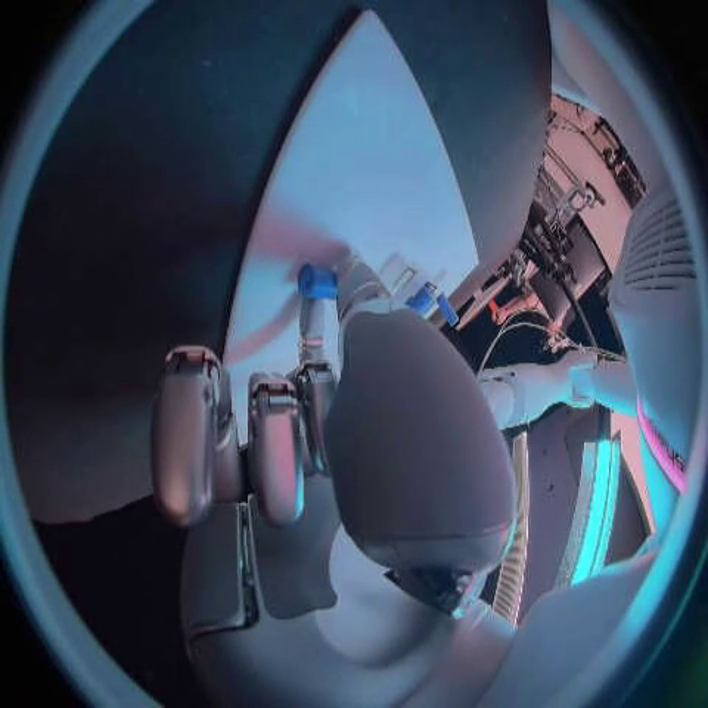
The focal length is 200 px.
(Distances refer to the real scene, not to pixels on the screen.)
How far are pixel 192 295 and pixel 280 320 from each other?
59 millimetres

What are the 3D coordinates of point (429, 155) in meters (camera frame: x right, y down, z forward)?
(0.047, -0.091, 0.087)

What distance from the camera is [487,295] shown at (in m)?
1.371

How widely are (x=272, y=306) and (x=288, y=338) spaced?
0.038 metres

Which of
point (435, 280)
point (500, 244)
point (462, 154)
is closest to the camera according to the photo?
point (462, 154)

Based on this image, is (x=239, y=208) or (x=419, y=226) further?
(x=419, y=226)

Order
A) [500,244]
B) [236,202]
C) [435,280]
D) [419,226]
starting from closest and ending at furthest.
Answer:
[236,202]
[419,226]
[435,280]
[500,244]

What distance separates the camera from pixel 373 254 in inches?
5.24

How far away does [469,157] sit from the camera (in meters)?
0.100

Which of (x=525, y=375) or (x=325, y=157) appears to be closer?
(x=325, y=157)

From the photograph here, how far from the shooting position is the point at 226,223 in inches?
2.46

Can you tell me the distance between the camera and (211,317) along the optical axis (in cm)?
9.0

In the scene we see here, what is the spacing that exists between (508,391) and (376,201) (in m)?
0.438

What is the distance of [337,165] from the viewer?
0.228ft

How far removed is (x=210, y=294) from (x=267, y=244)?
3.4 cm

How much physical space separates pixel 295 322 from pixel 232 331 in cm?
4.6

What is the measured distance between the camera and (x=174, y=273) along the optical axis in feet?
0.197

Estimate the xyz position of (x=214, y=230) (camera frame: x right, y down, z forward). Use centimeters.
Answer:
(-5.2, -3.8, 6.1)

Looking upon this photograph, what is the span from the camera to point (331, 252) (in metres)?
0.108

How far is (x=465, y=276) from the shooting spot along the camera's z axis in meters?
0.343

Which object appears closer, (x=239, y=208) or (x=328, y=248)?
(x=239, y=208)

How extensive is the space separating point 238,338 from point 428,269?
198mm

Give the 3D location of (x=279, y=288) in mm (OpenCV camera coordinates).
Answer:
(-38, -29, 104)
